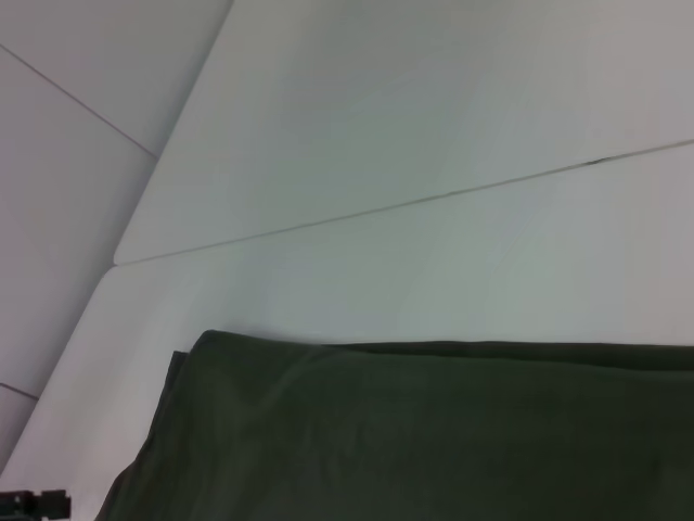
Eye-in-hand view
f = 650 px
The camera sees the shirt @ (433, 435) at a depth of 407 millimetres.
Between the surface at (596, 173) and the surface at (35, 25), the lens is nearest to the surface at (596, 173).
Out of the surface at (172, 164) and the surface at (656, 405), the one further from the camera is the surface at (172, 164).
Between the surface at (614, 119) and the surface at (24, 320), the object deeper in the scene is the surface at (24, 320).
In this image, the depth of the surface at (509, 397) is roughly 386 millimetres.
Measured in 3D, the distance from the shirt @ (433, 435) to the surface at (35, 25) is 846 millimetres.
